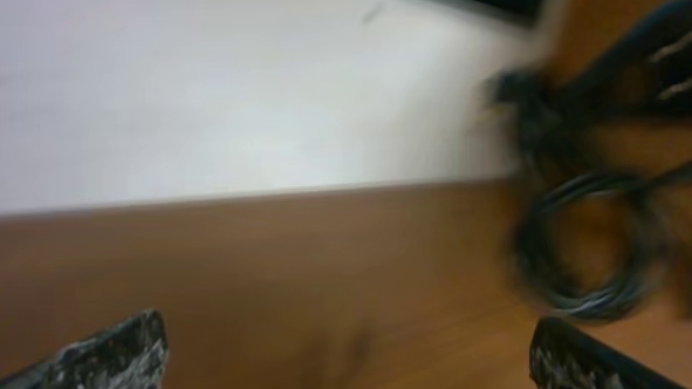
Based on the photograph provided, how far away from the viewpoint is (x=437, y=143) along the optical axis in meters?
0.885

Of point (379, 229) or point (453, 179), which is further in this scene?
point (453, 179)

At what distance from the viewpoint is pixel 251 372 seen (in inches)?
13.07

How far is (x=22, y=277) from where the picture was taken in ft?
1.320

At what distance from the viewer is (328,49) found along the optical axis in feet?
2.151

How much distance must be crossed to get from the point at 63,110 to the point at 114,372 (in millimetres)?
549

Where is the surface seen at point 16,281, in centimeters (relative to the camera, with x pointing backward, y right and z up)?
(-39.5, -33.9, -9.0)

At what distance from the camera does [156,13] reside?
20.05 inches

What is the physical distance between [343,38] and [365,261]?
1.275 feet

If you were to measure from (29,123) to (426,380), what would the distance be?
0.559 meters

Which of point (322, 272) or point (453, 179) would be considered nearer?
point (322, 272)

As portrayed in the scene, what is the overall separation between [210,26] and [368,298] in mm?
437

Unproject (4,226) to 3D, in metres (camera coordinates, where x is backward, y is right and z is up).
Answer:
(-0.483, -0.429, -0.041)

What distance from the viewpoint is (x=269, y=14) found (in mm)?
583

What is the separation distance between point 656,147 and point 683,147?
44 millimetres

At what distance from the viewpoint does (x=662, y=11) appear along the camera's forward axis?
199 mm

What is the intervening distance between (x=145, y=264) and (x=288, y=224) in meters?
0.215

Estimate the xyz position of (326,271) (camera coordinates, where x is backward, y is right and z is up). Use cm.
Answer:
(-49.7, -2.6, -10.0)

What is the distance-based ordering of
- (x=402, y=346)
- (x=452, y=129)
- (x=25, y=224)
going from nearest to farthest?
1. (x=402, y=346)
2. (x=25, y=224)
3. (x=452, y=129)

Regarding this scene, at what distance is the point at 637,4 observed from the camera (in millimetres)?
818

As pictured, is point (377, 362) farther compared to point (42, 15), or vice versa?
point (42, 15)

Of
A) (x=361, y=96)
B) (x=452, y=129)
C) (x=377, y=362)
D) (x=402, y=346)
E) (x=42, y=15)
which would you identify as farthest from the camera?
(x=452, y=129)

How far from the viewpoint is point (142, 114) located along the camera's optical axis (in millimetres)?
546
